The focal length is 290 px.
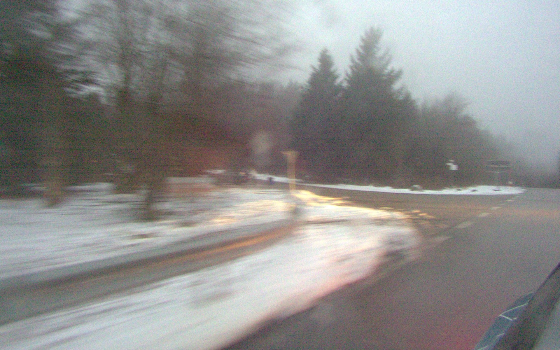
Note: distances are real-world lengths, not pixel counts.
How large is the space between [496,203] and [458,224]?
7.89 meters

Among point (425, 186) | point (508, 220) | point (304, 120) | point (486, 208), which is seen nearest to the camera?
point (508, 220)

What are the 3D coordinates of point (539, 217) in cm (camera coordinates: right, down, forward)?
(902, 149, 991)

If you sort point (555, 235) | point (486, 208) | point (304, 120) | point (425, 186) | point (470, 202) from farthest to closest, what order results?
1. point (304, 120)
2. point (425, 186)
3. point (470, 202)
4. point (486, 208)
5. point (555, 235)

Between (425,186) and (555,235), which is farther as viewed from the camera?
(425,186)

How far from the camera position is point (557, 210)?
11.6 meters

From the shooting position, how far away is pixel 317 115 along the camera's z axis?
130 ft

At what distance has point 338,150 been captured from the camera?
38.7m

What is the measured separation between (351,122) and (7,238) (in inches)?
1486

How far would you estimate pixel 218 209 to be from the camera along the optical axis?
9860 millimetres

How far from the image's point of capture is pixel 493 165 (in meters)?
32.9

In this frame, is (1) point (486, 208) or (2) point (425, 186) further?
(2) point (425, 186)

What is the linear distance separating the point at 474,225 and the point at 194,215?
797 centimetres

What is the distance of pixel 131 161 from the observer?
6.84m

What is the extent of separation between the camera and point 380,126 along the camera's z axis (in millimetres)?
37195

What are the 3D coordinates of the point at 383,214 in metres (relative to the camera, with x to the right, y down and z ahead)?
(3.60, 1.40, 9.75)

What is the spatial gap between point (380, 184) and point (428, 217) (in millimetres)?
23294

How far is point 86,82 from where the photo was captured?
4679 mm

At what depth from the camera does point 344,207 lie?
11510mm

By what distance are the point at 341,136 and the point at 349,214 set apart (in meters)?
28.3

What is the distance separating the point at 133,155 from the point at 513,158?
3824 centimetres

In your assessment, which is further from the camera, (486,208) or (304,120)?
(304,120)

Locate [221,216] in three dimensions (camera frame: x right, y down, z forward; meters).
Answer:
(-1.56, 1.23, 8.23)
